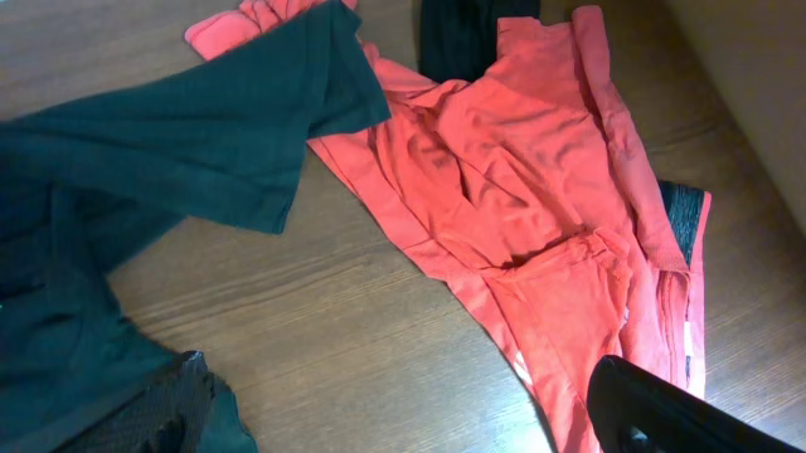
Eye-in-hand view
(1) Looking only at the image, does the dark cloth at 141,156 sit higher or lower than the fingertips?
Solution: higher
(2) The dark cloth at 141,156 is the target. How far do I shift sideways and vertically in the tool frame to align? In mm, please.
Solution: left by 255, down by 33
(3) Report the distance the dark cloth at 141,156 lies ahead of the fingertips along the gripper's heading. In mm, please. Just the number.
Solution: 316
